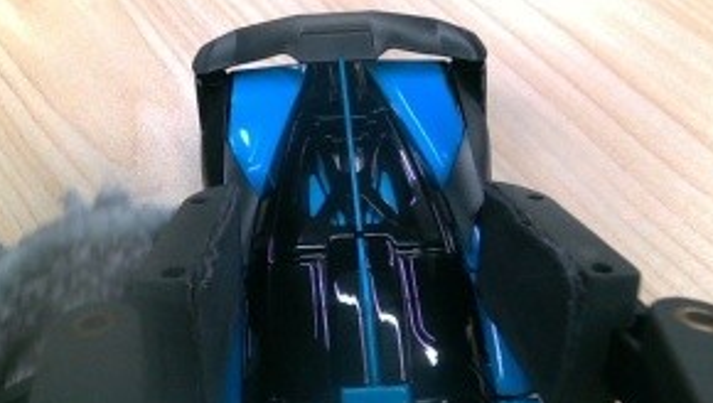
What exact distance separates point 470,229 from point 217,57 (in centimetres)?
6.3

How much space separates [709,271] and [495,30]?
0.091m

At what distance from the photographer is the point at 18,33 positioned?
0.547 ft

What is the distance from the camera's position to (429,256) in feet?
0.300

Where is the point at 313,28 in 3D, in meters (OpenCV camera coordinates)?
(-0.010, -0.038, 0.117)

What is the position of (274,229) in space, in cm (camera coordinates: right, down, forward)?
(-1.5, 0.5, 9.4)

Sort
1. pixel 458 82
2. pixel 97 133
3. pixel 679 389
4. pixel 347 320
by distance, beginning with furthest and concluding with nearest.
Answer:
1. pixel 97 133
2. pixel 458 82
3. pixel 347 320
4. pixel 679 389

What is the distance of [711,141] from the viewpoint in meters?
0.159

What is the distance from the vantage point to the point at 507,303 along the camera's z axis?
0.085 meters

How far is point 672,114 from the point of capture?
16.2cm

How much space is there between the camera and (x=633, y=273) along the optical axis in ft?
0.224

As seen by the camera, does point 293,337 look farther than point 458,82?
No

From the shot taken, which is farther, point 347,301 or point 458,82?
point 458,82

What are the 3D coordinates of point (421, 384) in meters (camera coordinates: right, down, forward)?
(0.010, 0.028, 0.083)

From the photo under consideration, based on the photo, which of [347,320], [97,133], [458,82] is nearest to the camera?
[347,320]

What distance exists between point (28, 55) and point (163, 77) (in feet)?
0.153

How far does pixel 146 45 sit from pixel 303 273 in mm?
116

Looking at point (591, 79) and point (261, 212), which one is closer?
point (261, 212)

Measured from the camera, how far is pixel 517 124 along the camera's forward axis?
0.520 feet

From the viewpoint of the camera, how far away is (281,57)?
118mm

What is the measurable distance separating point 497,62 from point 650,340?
120 millimetres

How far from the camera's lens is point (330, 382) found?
8.2 cm

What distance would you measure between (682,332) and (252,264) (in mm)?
62
